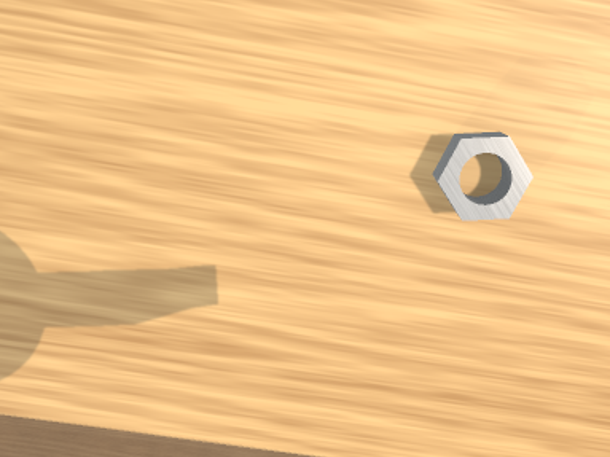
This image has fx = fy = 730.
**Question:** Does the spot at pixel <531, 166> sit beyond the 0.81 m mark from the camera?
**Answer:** No.

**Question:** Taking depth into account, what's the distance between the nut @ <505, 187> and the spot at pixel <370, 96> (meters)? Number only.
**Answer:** 0.077

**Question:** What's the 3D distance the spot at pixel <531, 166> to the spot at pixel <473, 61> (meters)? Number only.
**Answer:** 0.059

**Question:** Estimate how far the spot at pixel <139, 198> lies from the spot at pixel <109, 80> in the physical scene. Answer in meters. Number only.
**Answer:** 0.057

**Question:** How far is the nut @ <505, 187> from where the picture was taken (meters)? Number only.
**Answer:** 0.336

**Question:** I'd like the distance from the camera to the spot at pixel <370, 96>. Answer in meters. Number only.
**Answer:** 0.342

